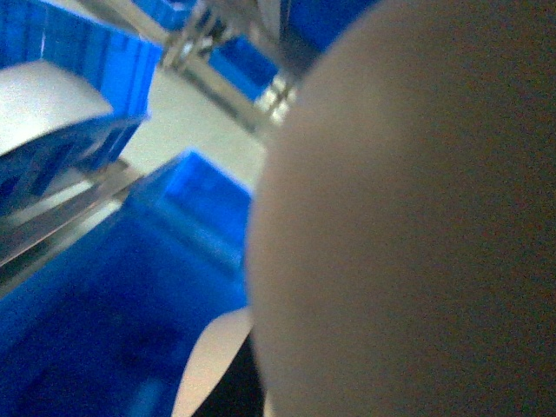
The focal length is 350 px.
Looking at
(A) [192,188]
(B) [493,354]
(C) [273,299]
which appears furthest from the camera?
(A) [192,188]

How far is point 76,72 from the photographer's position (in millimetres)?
567

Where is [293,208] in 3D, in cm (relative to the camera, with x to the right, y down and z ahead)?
(0.1, -0.1, 6.1)

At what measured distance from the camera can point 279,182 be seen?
2.64 inches

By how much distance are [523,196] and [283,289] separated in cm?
3.8

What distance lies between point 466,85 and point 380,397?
0.046 metres

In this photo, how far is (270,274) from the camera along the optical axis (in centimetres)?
6.4

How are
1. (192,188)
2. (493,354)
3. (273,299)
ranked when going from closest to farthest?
(493,354), (273,299), (192,188)

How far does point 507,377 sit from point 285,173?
0.046m

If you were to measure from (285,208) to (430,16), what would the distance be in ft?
0.126

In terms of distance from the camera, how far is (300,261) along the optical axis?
5.8cm

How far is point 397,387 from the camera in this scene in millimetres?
48

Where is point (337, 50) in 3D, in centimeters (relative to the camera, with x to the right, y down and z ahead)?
(1.0, -3.2, 6.7)

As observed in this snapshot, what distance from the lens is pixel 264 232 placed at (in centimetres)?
6.7

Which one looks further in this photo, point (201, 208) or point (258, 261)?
point (201, 208)

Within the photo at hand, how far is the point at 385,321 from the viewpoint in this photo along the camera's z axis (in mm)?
49

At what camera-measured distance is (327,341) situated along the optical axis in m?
0.054

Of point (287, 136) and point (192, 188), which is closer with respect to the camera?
point (287, 136)

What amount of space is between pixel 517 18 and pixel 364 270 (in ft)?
0.133

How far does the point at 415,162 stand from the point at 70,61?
656 millimetres

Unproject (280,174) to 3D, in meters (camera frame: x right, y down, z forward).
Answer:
(-0.001, -0.008, 0.068)

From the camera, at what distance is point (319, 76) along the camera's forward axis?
2.65 inches

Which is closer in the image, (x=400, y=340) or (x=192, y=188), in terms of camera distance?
(x=400, y=340)
